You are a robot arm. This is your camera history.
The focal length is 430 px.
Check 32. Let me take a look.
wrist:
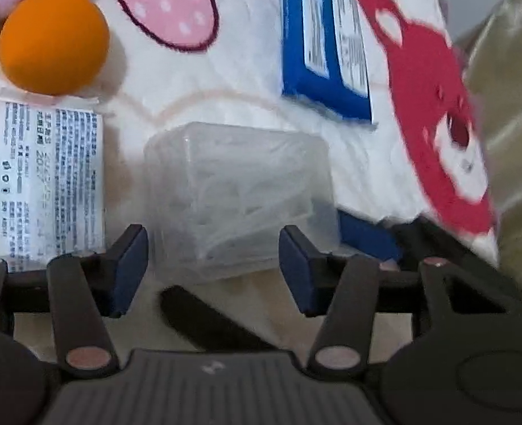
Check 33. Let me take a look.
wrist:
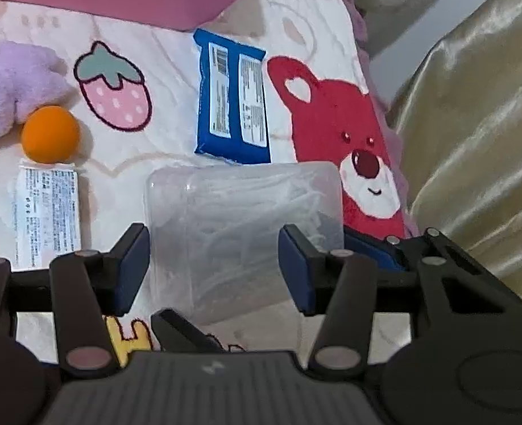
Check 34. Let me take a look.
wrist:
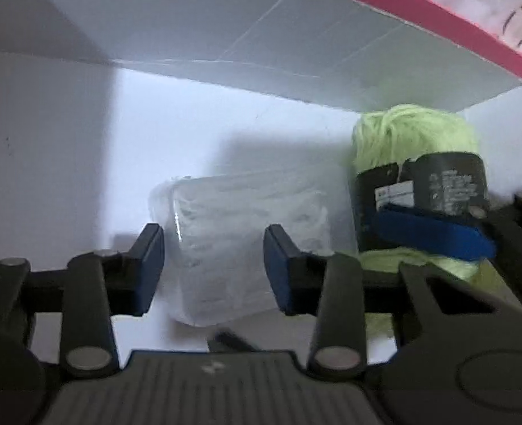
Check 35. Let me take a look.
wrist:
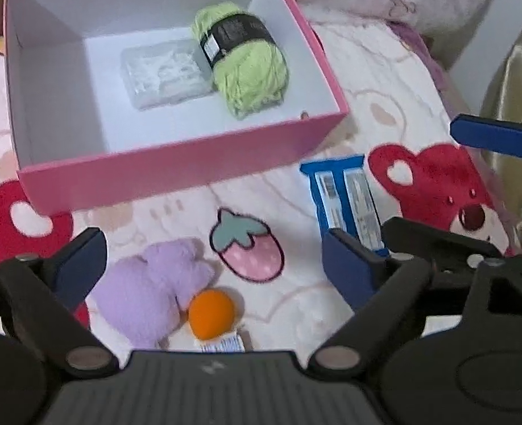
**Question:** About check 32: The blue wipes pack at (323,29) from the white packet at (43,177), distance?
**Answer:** 19.3 cm

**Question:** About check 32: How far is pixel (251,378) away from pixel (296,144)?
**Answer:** 13.6 cm

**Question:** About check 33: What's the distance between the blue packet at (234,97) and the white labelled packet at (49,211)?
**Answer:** 20.7 cm

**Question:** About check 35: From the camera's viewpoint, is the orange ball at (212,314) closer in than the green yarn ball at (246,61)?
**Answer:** yes

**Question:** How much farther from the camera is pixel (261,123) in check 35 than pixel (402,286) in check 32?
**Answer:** 36.7 cm

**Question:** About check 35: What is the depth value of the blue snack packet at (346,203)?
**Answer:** 45.5 cm

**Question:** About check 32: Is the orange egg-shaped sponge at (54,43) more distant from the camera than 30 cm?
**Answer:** no

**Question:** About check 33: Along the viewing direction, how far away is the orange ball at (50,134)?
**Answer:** 25.2 cm

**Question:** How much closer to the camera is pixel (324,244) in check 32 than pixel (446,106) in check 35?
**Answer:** 37.8 cm

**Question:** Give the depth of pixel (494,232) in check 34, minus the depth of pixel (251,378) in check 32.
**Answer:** 8.9 cm

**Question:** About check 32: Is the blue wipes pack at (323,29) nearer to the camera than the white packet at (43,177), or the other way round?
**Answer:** the white packet

